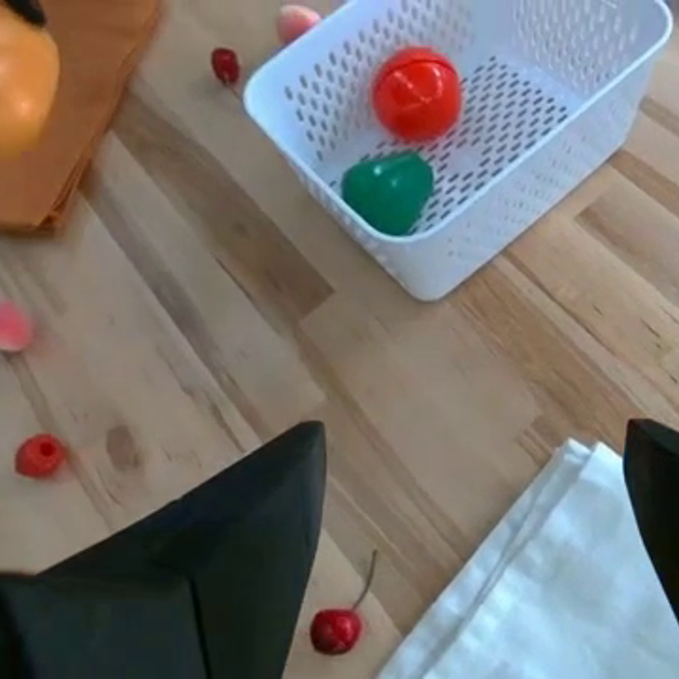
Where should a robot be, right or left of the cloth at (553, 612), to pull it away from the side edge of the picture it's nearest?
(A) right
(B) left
B
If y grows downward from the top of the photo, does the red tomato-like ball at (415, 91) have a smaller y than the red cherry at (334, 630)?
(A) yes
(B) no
A
